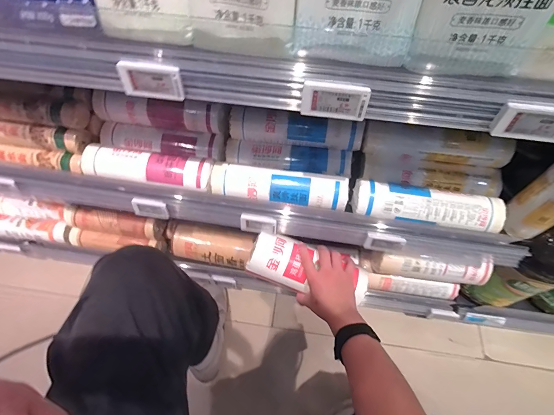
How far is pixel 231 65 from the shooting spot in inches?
13.12

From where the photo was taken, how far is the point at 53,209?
33.93 inches

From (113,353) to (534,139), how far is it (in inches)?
21.91

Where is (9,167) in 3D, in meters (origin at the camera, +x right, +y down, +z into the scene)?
(-0.523, -0.078, 0.587)

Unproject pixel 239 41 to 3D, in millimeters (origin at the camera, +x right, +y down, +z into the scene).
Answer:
(-39, -173, 313)

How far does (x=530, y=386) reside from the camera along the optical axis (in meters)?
0.829

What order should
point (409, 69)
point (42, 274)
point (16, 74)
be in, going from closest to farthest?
point (409, 69) → point (16, 74) → point (42, 274)

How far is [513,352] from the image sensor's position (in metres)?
0.866

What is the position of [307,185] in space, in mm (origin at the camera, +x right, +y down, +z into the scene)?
(53, -38, 528)

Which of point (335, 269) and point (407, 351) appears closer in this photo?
point (335, 269)

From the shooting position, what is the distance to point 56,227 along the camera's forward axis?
0.816m

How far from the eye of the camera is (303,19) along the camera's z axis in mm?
288

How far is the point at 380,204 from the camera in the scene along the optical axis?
1.694 ft

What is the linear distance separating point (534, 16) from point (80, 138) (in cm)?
66.3

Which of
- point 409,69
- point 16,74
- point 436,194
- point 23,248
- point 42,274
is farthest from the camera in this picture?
point 42,274

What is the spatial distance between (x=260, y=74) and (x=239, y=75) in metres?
0.024

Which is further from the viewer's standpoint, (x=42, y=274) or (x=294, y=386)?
(x=42, y=274)

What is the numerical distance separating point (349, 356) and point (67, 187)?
2.097 feet

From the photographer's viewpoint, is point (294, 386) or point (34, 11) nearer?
point (34, 11)

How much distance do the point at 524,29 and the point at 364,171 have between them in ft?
1.046

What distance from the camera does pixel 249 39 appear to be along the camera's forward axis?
30.8cm

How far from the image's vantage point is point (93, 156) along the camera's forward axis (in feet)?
1.817

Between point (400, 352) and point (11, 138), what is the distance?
1.055 meters
